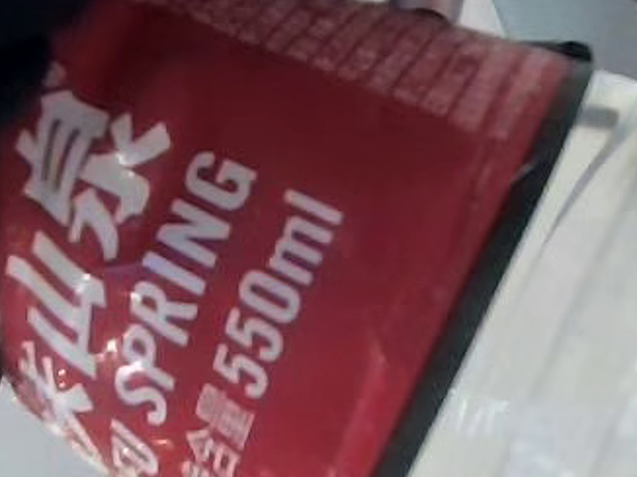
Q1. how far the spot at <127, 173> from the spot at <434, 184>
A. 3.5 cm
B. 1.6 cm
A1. A

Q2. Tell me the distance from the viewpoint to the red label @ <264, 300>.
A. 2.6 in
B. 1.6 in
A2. A

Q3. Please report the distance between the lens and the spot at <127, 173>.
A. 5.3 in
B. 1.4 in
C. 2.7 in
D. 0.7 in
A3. C

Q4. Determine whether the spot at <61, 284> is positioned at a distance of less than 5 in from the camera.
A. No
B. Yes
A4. B

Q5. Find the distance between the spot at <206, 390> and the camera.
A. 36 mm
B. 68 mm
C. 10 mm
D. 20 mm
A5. B

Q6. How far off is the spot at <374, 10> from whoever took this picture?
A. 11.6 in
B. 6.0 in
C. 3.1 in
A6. C

